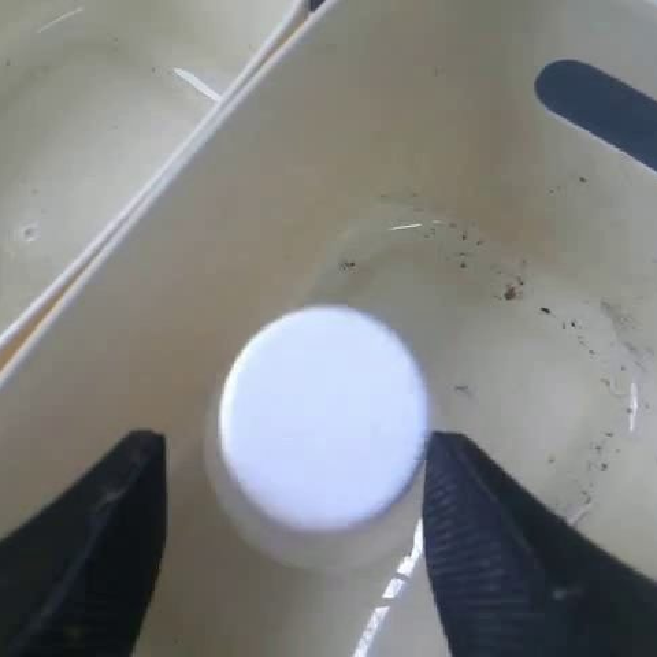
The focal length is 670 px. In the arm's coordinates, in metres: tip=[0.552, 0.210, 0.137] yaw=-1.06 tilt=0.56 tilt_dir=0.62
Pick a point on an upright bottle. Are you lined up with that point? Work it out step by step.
Upright bottle: pixel (320, 426)
Going straight down, the gripper lands at: (299, 478)
Gap right in the image ≈ 0.004 m
Gap up in the image ≈ 0.009 m
Image right, in the arm's axes = (cos(yaw), sin(yaw)) = (cos(-1.06), sin(-1.06)) = (0.489, -0.872)
Image up, in the arm's axes = (-sin(yaw), cos(yaw)) = (0.872, 0.489)
Move = gap right × image right + gap up × image up = 0.004 × (0.489, -0.872) + 0.009 × (0.872, 0.489) = (0.010, 0.001) m
New position = tip + move = (0.552, 0.210) + (0.010, 0.001) = (0.562, 0.211) m
Length of the move = √(0.010² + 0.001²) = 0.010 m
Lined up (within 0.02 m)? 0.010 < 0.02, so yes
